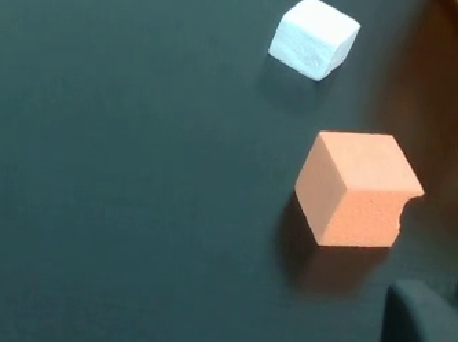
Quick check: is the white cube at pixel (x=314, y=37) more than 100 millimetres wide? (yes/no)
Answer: No
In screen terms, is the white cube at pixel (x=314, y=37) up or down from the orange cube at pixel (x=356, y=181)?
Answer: up
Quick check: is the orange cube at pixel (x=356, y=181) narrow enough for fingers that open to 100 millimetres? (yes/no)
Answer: Yes
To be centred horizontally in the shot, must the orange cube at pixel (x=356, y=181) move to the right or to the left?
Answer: left
